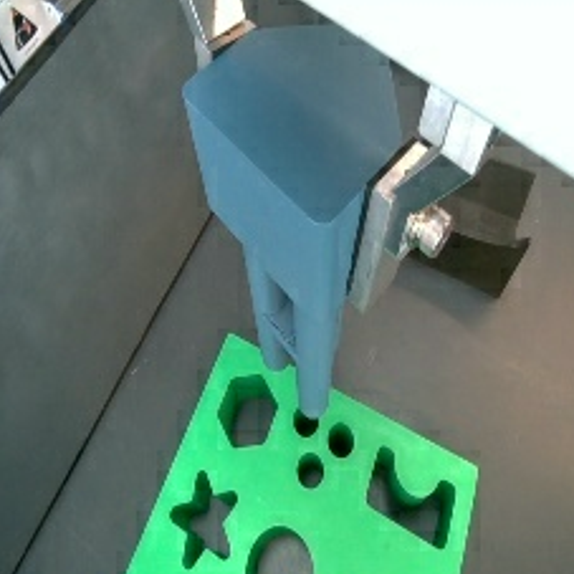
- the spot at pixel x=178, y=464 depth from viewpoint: 33.7 centimetres.
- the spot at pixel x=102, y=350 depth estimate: 41.2 centimetres.
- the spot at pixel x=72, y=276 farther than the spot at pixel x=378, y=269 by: 25.5 centimetres.
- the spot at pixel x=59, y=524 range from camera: 37.5 centimetres.
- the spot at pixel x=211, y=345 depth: 43.2 centimetres.
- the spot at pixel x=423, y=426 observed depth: 38.0 centimetres.
